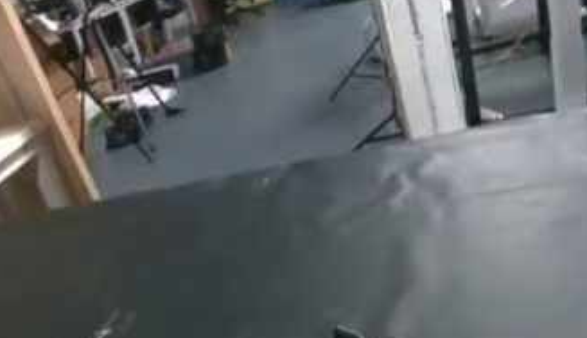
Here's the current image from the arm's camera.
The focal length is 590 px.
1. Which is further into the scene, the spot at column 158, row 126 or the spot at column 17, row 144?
The spot at column 158, row 126
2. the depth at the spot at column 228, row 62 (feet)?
17.8 ft
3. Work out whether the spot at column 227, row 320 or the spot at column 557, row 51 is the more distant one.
The spot at column 557, row 51
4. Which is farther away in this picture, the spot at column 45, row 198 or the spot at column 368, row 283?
The spot at column 45, row 198
